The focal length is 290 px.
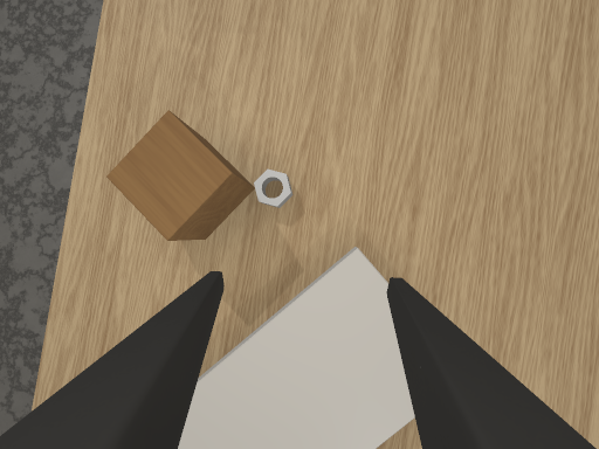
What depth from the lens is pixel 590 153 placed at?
21.2 cm

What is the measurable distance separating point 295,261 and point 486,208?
0.15 m

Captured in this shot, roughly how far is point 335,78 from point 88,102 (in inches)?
8.35

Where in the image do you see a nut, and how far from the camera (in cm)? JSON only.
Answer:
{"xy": [263, 184], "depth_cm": 22.3}

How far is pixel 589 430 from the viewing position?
0.675 feet

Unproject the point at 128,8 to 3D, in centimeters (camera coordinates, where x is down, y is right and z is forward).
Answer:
(-18.6, -14.8, 24.9)

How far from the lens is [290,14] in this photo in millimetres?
236

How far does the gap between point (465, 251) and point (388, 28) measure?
184mm

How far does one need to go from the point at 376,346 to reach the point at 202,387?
0.420ft

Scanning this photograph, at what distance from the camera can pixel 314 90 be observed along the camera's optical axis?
0.23m

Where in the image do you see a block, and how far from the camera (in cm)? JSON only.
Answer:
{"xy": [179, 181], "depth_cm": 17.8}

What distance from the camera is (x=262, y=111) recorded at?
0.23 m

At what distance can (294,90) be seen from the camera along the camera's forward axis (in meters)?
0.23

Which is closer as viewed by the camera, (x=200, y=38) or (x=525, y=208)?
(x=525, y=208)

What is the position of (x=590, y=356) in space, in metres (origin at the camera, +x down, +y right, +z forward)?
(0.095, 0.209, 0.207)

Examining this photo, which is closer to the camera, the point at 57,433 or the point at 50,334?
the point at 57,433

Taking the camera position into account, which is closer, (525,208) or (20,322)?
(525,208)

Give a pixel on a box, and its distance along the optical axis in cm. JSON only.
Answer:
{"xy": [309, 373], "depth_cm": 20.3}

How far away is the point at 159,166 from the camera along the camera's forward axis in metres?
0.18

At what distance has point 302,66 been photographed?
23.4 centimetres
